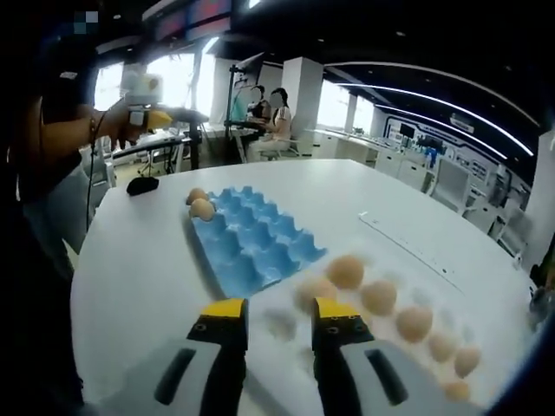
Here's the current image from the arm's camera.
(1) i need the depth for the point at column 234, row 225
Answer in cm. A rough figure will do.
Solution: 24 cm
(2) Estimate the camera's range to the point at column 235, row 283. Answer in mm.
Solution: 178 mm
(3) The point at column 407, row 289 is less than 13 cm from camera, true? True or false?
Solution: false
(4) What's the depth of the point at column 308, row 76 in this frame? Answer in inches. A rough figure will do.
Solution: 135 in
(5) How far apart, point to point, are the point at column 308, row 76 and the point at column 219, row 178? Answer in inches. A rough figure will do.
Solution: 173 in
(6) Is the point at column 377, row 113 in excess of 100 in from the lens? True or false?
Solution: true
